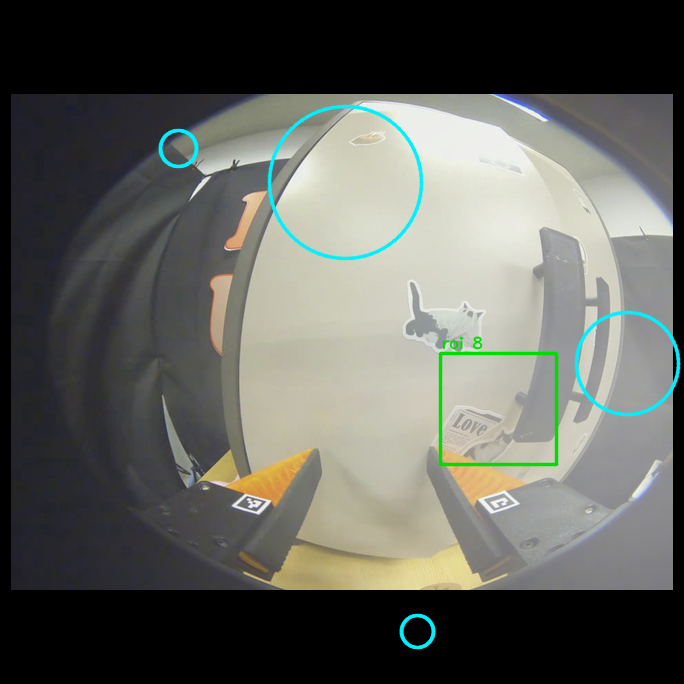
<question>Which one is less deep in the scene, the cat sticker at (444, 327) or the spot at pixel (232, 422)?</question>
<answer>cat sticker at (444, 327)</answer>
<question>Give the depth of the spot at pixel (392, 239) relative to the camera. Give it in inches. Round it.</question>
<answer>5</answer>
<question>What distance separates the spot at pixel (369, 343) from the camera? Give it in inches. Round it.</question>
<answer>5</answer>
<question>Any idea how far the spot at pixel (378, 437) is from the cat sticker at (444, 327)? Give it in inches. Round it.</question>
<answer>4</answer>
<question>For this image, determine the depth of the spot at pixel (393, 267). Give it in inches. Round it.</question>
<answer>5</answer>
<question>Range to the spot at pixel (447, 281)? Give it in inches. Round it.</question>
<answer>5</answer>
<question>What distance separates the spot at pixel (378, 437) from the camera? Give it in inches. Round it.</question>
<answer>5</answer>
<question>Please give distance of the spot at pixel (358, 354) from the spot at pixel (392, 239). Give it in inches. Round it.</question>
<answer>3</answer>
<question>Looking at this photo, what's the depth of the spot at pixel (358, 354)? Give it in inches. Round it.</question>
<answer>5</answer>
